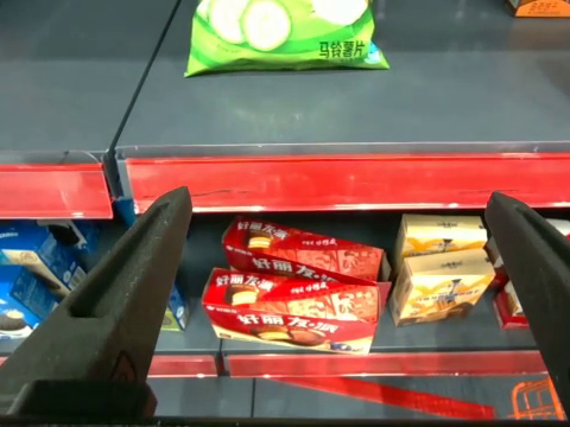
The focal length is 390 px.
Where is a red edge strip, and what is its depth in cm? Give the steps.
Location: (411, 178)
Endpoints: (410, 155), (410, 208)
Span in the image = 208 - 155 = 53 px
Actual span ≈ 4.3 cm
Depth = focal length × actual span / span in the image = 390 × 4.3 / 53 = 31.6 cm
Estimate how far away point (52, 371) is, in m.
0.064
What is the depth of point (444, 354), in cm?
58.9
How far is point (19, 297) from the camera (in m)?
0.538
